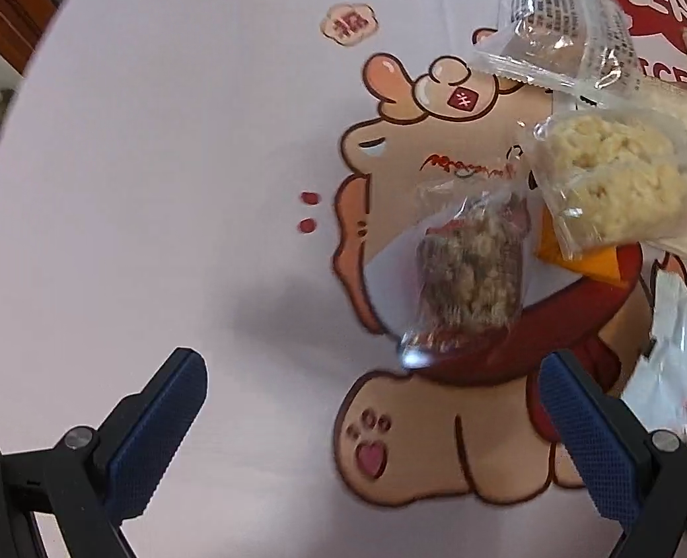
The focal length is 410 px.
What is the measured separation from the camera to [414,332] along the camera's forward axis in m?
0.19

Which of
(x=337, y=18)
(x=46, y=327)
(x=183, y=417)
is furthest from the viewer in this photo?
(x=337, y=18)

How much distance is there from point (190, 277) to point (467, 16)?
23.3 centimetres

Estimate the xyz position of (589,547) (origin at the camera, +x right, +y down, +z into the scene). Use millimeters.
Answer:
(132, 156, 160)

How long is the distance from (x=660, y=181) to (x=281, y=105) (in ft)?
0.66

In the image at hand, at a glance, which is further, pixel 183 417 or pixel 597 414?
pixel 183 417

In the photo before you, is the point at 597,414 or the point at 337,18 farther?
the point at 337,18

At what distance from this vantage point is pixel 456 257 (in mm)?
166

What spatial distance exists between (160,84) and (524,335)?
25.9 centimetres

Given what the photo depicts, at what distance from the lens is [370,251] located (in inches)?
7.67

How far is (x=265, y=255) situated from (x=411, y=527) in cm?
15.4

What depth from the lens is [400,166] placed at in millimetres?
201

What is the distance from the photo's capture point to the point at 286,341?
191 millimetres

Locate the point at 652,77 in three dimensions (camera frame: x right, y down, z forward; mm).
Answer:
(207, -130, 188)

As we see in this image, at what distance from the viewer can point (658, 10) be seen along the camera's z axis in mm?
213

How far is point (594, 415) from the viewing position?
0.08 meters

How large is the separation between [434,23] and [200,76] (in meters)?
0.15

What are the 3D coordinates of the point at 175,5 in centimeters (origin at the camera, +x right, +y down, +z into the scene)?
(-13.1, -19.9, 23.4)

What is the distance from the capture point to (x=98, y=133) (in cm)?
21.9

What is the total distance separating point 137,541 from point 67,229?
19.1 cm

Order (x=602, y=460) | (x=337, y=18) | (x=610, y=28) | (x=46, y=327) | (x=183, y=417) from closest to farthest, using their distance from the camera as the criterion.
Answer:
1. (x=602, y=460)
2. (x=183, y=417)
3. (x=610, y=28)
4. (x=46, y=327)
5. (x=337, y=18)

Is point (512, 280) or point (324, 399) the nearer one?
point (512, 280)

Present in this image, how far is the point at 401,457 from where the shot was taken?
178 millimetres
